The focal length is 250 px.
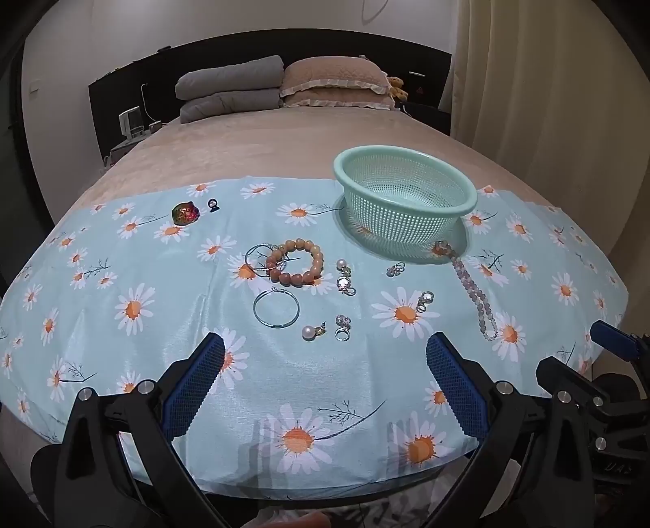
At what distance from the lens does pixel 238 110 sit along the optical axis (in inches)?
46.30

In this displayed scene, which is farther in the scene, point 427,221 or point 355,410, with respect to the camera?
point 427,221

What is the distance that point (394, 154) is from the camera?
0.394 metres

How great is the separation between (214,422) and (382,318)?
0.184 m

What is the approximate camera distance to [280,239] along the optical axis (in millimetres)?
316

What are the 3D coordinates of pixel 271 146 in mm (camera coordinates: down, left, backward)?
(-312, 137, -601)

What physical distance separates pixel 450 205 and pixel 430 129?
2.706 feet

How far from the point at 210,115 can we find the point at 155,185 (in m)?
0.979

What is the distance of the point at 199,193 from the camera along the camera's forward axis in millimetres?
412

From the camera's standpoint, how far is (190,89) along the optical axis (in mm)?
1012

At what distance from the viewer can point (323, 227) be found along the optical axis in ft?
1.124

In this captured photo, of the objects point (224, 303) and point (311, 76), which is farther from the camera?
point (311, 76)

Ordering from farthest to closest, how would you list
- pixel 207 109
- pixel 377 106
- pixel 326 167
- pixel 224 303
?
pixel 377 106 > pixel 207 109 > pixel 326 167 > pixel 224 303

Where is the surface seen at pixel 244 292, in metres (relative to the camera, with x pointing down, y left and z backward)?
(0.029, 0.082, -0.249)

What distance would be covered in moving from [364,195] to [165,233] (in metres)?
0.296

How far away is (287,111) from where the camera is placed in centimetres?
112.7

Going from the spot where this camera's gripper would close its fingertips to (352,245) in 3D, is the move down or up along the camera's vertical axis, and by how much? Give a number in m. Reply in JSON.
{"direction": "up", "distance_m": 0.058}

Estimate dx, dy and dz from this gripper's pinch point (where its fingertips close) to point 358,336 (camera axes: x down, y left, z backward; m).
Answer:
(0.032, -0.033, -0.093)

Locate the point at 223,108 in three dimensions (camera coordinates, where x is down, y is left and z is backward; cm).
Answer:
(-88.3, 56.9, -113.4)

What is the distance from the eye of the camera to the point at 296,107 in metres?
1.226

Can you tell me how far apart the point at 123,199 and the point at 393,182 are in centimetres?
58.8

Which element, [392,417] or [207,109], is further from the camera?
[207,109]

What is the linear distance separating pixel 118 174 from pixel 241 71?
938mm

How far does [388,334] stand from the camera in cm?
22.5

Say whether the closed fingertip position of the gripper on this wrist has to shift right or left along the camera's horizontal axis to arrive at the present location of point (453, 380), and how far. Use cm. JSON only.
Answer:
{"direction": "right", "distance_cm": 5.1}

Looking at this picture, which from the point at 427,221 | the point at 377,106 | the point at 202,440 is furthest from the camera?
the point at 377,106

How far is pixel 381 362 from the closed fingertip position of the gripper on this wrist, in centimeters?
10.6
